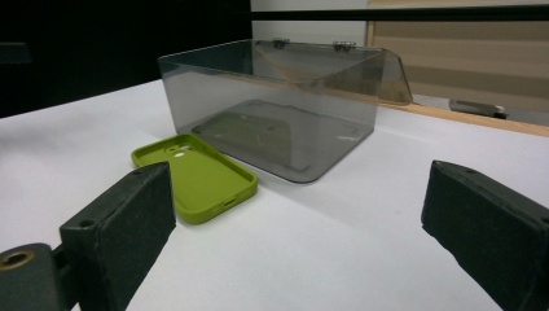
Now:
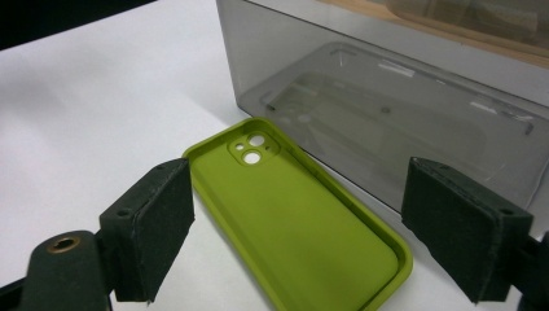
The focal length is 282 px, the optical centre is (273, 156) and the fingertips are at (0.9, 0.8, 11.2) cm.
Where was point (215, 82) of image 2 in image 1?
[166, 124]
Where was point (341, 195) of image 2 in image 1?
[228, 163]
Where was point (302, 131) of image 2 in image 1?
[215, 141]
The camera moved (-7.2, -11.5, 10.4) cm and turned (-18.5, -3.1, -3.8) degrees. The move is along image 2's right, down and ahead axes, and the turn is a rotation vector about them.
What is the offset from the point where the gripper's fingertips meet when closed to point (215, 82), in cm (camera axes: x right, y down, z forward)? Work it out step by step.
Match in image 1: (166, 124)
Lens distortion: small
With the camera's turn undone = (166, 124) rotated by (18.5, 3.1, 3.8) degrees = (179, 19)
Parallax in y = 19 − 82 = -63 px
Pixels from centre = 19 − 156 = -137 px
Depth = (focal length × move down − pixels from centre × move ahead) / parallax = (282 × (-11.5) − (-137) × 10.4) / (-63) = (-3243 − (-1424.8)) / (-63) = -1818.2 / (-63) = 28.9 cm
Right of the camera = (x − centre x) × depth / focal length = (215 − 273) × 28.9 / 282 = -5.9 cm
Down from the camera = (y − centre y) × depth / focal length = (82 − 156) × 28.9 / 282 = -7.6 cm
Offset = (right, down, depth) − fingertips = (-5.9, -7.6, 28.9) − (0.9, 0.8, 11.2) = (-6.8, -8.4, 17.7) cm
Between the fingers? no
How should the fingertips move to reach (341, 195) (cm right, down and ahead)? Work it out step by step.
Match in image 1: (228, 163)
Lens distortion: small
With the camera's turn undone = (228, 163) rotated by (18.5, 3.1, 3.8) degrees = (245, 67)
Parallax in y = 67 − 195 = -128 px
Pixels from centre = 67 − 156 = -89 px
Depth = (focal length × move down − pixels from centre × move ahead) / parallax = (282 × (-11.5) − (-89) × 10.4) / (-128) = (-3243 − (-925.6)) / (-128) = -2317.4 / (-128) = 18.1 cm
Right of the camera = (x − centre x) × depth / focal length = (341 − 273) × 18.1 / 282 = 4.4 cm
Down from the camera = (y − centre y) × depth / focal length = (195 − 156) × 18.1 / 282 = 2.5 cm
Offset = (right, down, depth) − fingertips = (4.4, 2.5, 18.1) − (0.9, 0.8, 11.2) = (3.5, 1.7, 6.9) cm
Between the fingers? no
